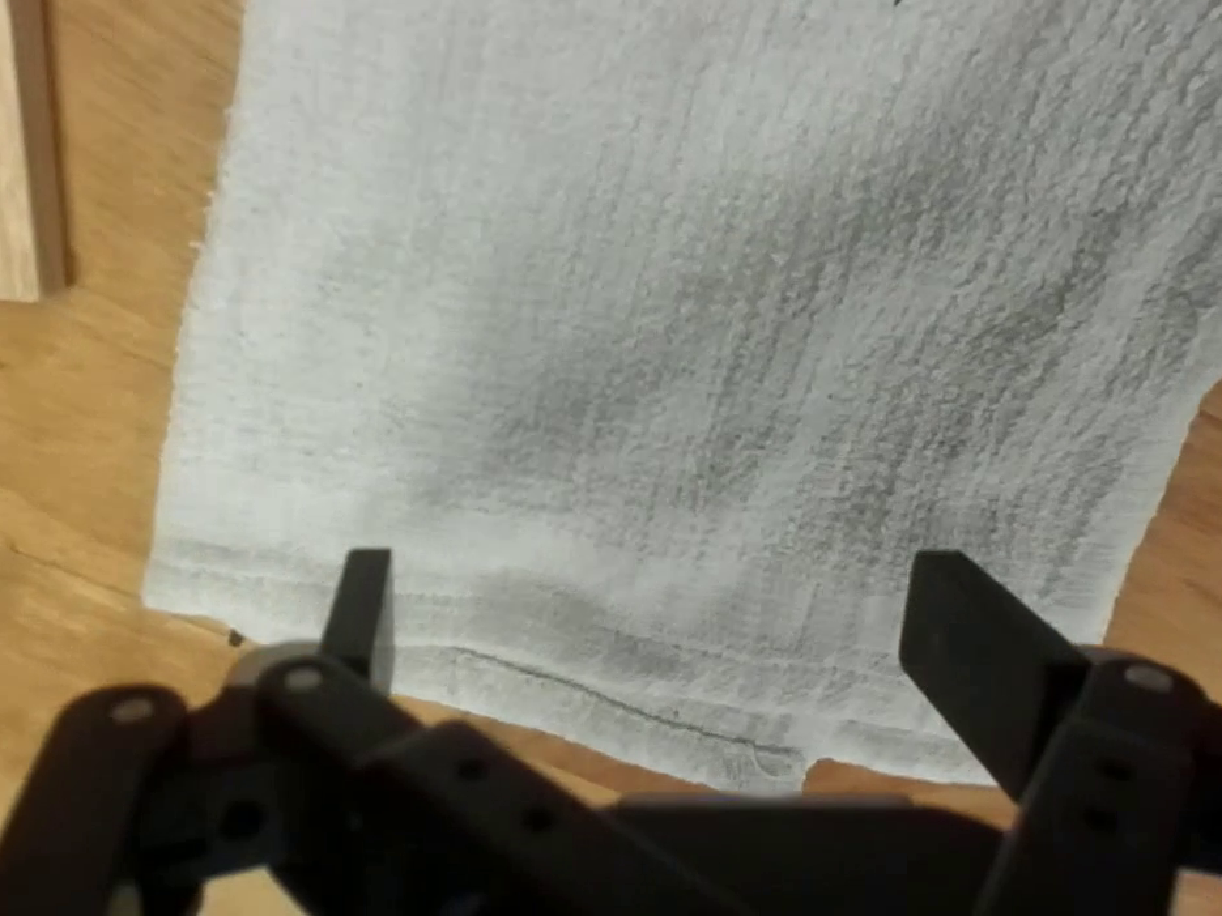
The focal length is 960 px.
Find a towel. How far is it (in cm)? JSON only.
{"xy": [624, 314], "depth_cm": 19.5}
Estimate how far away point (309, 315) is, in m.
0.206
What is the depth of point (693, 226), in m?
0.186
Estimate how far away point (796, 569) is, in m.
0.218
